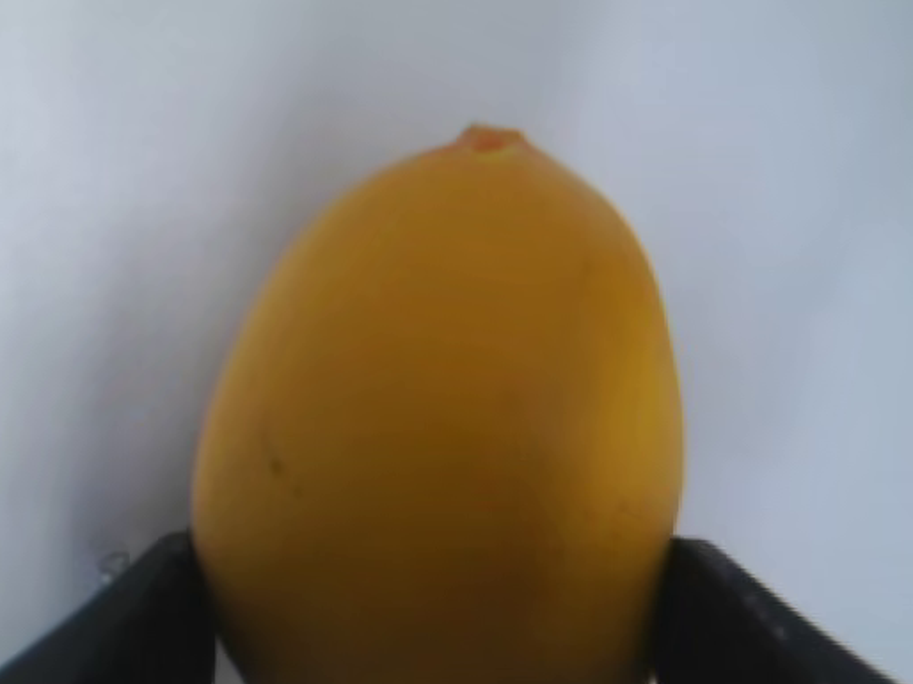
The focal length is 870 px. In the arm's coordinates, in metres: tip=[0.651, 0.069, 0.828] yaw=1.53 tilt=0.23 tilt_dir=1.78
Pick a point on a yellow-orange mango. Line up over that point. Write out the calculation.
Yellow-orange mango: at (443, 468)
Spot straight below the gripper: (430, 597)
Gap right in the image ≈ -0.004 m
Gap up in the image ≈ 0.030 m
Image right, in the arm's axes = (cos(yaw), sin(yaw)) = (cos(1.53), sin(1.53)) = (0.041, 0.999)
Image up, in the arm's axes = (-sin(yaw), cos(yaw)) = (-0.999, 0.041)
Move = gap right * image right + gap up * image up = -0.004 * (0.041, 0.999) + 0.030 * (-0.999, 0.041) = (-0.030, -0.003) m
Goal = tip + move = (0.651, 0.069) + (-0.030, -0.003) = (0.621, 0.066) m
Distance to move = sqrt((-0.030)^2 + (-0.003)^2) = 0.030 m
Lined up already (within 0.02 m)? 0.030 >= 0.02, so no
